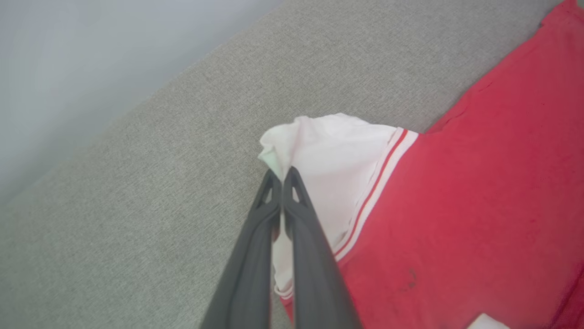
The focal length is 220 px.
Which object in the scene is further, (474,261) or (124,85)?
(124,85)

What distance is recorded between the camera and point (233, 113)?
0.757 ft

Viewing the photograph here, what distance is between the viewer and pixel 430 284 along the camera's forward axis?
0.175 metres

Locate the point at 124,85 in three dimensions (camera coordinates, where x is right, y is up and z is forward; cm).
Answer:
(-26.7, 11.1, 34.5)

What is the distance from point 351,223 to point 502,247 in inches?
5.13

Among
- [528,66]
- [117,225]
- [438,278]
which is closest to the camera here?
[438,278]

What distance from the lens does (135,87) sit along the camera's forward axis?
1.174 feet

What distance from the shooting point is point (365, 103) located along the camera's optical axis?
0.733 ft

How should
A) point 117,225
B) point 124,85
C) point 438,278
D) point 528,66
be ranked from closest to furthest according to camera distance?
1. point 438,278
2. point 117,225
3. point 528,66
4. point 124,85

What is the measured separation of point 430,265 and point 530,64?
0.238m

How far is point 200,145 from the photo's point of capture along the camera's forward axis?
22.3cm

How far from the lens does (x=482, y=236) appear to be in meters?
0.186

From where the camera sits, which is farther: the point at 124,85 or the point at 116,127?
the point at 124,85

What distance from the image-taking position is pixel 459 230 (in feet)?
0.616

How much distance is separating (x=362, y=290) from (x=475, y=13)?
1.055 ft

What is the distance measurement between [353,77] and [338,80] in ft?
0.054

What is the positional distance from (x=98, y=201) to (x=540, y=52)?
0.490m

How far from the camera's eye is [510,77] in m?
0.224

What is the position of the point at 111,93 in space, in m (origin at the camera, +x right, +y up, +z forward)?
(-0.286, 0.097, 0.341)

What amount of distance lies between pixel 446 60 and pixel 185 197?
0.976ft

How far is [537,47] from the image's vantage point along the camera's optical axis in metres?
0.233

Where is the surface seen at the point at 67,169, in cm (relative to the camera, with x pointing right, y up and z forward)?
(-24.7, -1.5, 23.3)
